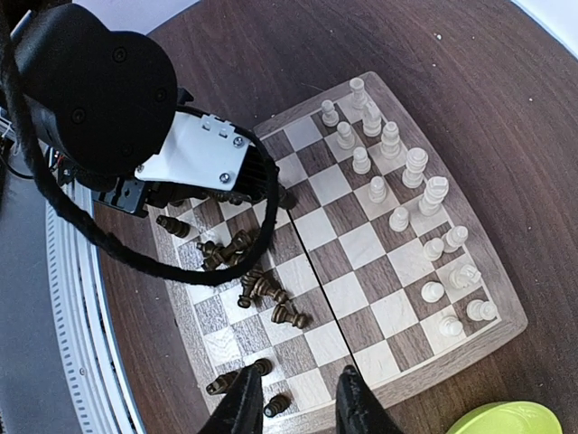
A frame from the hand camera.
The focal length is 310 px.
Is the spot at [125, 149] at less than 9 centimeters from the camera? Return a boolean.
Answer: false
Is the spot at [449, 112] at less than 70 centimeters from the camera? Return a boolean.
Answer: true
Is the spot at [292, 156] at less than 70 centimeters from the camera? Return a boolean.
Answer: true
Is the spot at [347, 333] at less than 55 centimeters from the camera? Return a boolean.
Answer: true
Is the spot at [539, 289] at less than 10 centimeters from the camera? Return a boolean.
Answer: false
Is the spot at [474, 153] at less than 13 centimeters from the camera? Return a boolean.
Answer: false
